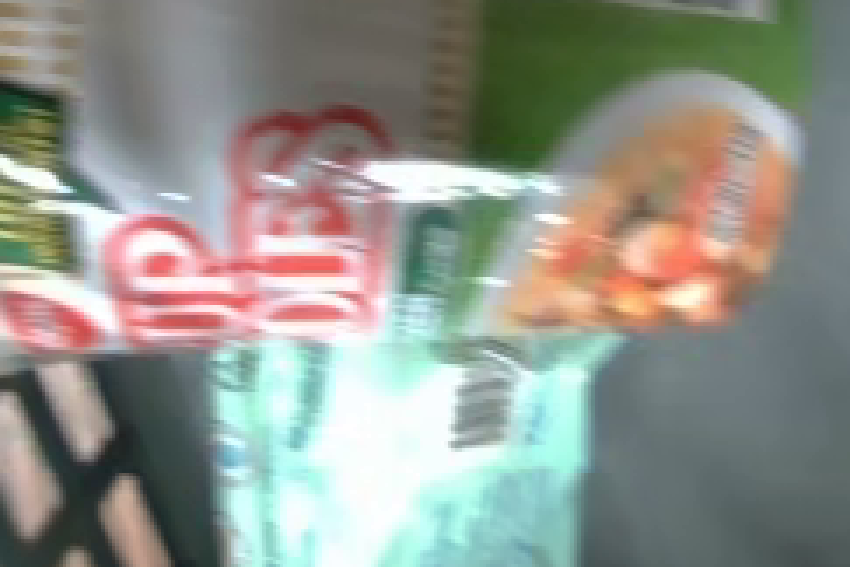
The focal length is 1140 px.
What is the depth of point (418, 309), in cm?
15.2
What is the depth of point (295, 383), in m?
0.20
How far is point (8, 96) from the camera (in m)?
0.13
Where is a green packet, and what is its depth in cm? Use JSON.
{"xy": [397, 446], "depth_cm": 20.2}
